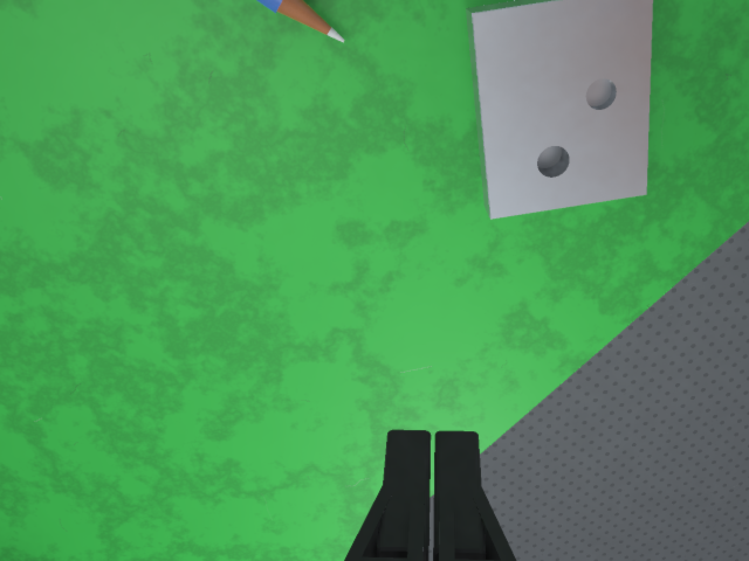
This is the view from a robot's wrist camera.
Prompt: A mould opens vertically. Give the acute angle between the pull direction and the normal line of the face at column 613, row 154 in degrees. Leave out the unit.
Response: 0

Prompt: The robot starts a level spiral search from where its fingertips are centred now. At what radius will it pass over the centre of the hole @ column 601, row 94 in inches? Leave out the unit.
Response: 5

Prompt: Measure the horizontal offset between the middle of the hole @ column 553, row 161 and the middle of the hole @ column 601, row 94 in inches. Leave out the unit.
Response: 2

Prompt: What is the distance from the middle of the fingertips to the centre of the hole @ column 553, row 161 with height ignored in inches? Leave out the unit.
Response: 4

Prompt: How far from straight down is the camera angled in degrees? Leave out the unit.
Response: 28

